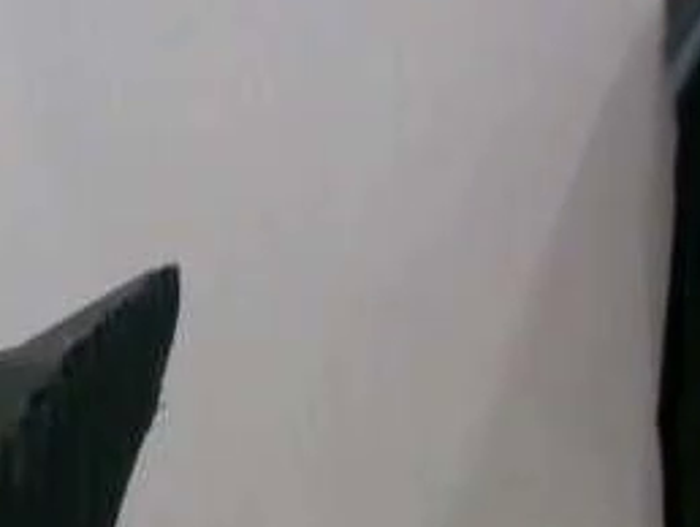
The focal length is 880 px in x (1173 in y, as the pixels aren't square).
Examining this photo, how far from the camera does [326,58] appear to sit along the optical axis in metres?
0.444

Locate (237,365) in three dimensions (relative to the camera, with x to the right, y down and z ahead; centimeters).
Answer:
(-5.8, 4.2, 48.1)

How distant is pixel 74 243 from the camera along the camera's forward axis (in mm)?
470

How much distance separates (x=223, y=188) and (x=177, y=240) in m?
0.032

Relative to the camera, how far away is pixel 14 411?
0.092 metres

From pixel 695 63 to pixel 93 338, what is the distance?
336 millimetres

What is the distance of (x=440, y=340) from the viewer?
1.550ft

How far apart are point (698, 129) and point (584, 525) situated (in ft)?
0.645

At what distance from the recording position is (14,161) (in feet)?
1.517

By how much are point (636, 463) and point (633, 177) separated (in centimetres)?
12.5

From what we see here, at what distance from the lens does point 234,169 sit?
0.458 metres

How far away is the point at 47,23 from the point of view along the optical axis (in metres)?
0.447

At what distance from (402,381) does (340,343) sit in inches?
1.48

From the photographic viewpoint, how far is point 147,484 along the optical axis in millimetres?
498

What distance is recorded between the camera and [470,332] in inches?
18.53

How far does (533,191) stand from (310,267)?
0.120m

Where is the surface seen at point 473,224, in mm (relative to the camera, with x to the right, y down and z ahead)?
(67, -15, 458)

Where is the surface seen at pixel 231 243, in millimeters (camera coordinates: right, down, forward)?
(-59, -7, 466)
